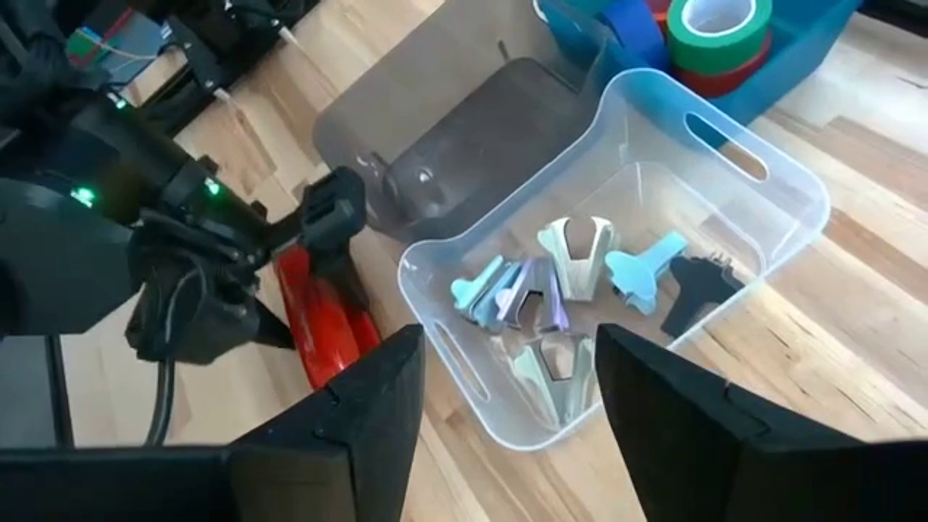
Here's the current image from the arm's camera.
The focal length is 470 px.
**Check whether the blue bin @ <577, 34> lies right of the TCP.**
Yes.

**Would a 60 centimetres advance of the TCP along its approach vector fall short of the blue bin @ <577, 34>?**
No.

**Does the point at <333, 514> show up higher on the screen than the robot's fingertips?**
No.

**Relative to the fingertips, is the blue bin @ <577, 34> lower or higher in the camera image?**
Higher.

